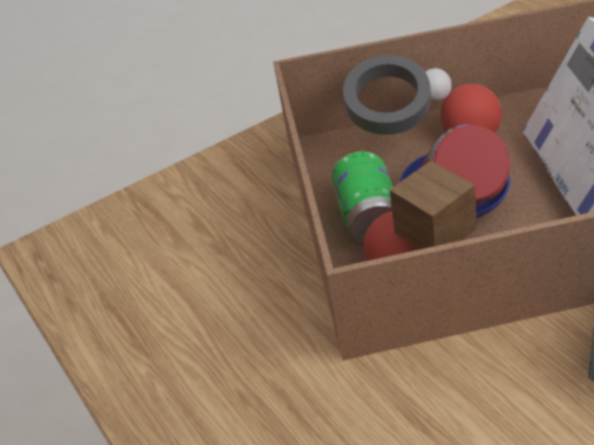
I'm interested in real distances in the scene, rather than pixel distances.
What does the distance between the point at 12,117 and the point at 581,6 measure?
1.840m

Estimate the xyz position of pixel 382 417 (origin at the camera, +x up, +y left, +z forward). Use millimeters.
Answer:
(-181, -80, 801)

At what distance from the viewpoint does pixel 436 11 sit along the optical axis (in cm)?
263.2

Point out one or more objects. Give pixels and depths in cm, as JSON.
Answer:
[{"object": "cube", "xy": [434, 207], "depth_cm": 80.2}, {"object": "jar", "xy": [361, 191], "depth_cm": 94.9}, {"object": "ball", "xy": [438, 84], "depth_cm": 105.3}]

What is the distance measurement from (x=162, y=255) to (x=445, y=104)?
391 millimetres

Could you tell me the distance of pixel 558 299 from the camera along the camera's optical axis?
851mm

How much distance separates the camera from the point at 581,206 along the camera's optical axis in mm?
914

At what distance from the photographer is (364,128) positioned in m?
1.029

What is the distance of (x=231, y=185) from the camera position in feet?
3.625

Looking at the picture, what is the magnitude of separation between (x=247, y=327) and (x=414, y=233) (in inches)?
8.17

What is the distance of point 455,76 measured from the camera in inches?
44.62

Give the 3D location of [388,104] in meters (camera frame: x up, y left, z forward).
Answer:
(0.158, -0.122, 1.146)

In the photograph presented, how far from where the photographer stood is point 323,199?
41.38 inches

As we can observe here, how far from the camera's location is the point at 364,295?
0.807m
